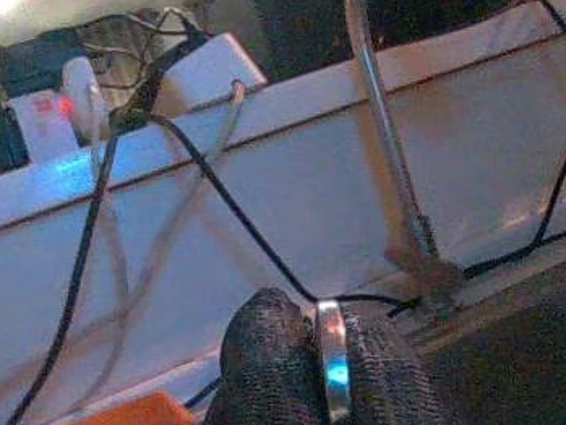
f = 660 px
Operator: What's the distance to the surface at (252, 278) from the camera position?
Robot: 550 millimetres
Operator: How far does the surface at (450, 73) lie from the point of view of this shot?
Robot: 627 millimetres
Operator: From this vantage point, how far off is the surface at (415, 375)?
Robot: 74 millimetres
